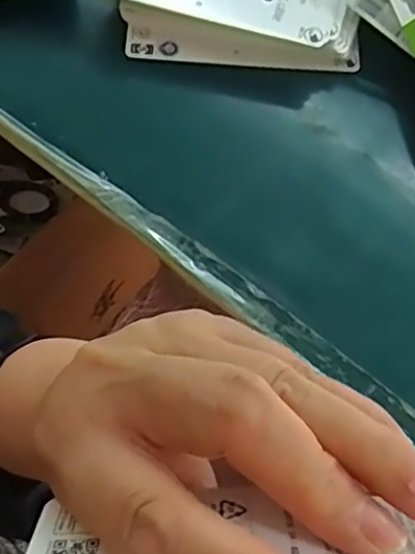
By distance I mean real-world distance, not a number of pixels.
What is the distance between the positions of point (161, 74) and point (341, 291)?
22.2 cm

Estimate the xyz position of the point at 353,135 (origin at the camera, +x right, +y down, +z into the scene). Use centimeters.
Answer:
(10.8, -10.4, 48.6)

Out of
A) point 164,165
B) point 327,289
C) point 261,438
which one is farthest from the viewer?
point 164,165

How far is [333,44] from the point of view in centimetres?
48.7

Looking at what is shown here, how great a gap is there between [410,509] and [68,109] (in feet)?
1.361

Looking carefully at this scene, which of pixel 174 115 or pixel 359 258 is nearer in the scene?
pixel 359 258

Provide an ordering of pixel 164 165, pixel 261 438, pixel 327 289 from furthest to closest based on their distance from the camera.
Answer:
pixel 164 165 → pixel 327 289 → pixel 261 438

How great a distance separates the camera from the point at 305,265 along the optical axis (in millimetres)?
438

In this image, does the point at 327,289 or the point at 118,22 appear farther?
the point at 118,22

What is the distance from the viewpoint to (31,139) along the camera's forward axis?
1.510 feet

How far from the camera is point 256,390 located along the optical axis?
0.142 metres

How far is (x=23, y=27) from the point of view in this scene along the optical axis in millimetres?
503

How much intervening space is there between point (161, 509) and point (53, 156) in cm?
36.8

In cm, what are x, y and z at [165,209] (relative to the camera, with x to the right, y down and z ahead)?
(-3.0, -4.7, 45.0)

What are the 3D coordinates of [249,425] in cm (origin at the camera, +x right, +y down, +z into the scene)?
(0.9, 3.3, 13.7)

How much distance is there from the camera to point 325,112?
49.7cm

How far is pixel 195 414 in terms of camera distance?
14.2 cm

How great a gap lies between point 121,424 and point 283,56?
0.414m

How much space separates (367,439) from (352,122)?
384mm

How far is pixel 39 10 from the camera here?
506 millimetres

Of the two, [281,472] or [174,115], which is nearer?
[281,472]

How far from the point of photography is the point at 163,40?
1.673ft
